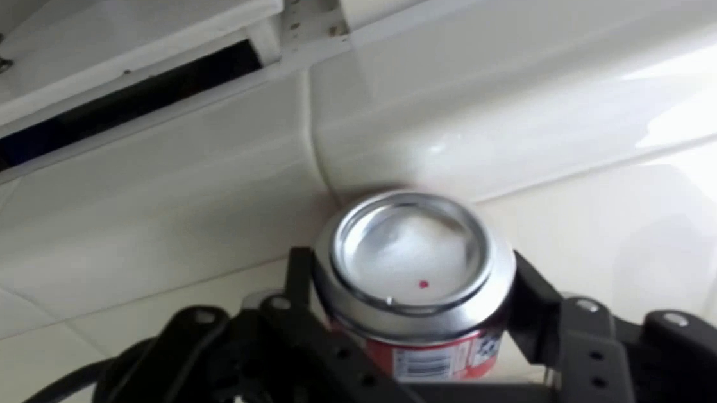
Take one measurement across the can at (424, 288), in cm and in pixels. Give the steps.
True size ≈ 5.9 cm
Edge pixels: (313, 267), (507, 305)
Size in the image = √((507 - 313)² + (305 - 267)²) = 198 px
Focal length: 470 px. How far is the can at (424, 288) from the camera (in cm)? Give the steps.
Depth = focal length · true size / size in the image = 470 · 5.9 / 198 = 14.0 cm
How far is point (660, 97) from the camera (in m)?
0.155
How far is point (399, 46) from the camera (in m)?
0.189
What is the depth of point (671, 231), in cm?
20.4
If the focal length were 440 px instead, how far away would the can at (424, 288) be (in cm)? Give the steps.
Depth = focal length · true size / size in the image = 440 · 5.9 / 198 = 13.1 cm
